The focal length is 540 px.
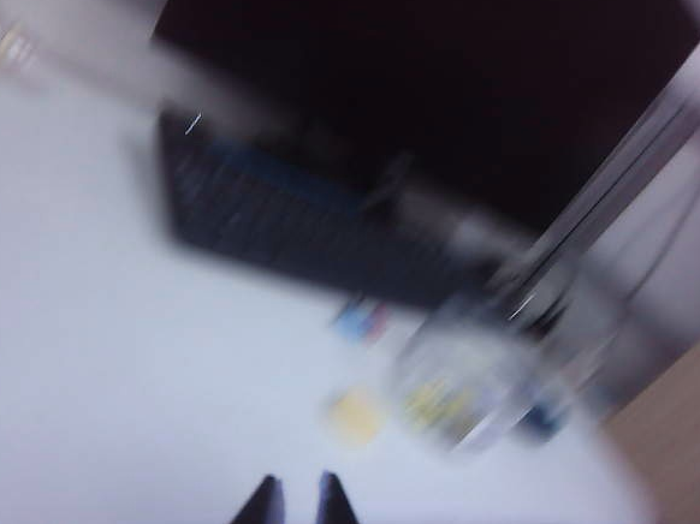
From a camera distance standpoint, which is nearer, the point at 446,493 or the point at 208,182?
the point at 446,493

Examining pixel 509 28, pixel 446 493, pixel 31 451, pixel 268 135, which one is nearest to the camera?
pixel 31 451

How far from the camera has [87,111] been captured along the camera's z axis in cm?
46.7

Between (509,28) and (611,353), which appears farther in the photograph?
(611,353)

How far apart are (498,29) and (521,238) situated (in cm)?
29.4

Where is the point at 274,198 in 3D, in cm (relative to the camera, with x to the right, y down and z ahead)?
(-6.5, -5.5, 47.7)

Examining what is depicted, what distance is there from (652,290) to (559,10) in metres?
0.467

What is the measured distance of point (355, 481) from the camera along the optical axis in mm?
310

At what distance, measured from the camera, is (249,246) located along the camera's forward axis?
40.3 cm

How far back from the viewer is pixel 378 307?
1.652 ft

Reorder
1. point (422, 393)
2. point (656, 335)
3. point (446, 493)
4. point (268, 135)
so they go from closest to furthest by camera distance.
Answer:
point (446, 493) → point (422, 393) → point (268, 135) → point (656, 335)

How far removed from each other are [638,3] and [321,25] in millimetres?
342

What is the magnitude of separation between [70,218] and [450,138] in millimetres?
402

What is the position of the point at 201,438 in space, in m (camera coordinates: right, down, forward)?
(-0.073, 0.086, 0.267)

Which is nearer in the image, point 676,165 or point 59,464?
point 59,464

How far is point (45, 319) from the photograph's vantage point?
267mm

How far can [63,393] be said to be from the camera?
24.1 cm

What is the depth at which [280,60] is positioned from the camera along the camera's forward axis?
0.489 m

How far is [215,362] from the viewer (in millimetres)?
316

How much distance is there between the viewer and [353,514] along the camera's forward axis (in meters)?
0.081

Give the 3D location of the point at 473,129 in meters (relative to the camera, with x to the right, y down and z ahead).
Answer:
(0.137, -0.147, 0.606)

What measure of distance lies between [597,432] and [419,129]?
46.3 centimetres

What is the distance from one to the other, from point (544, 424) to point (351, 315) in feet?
0.675
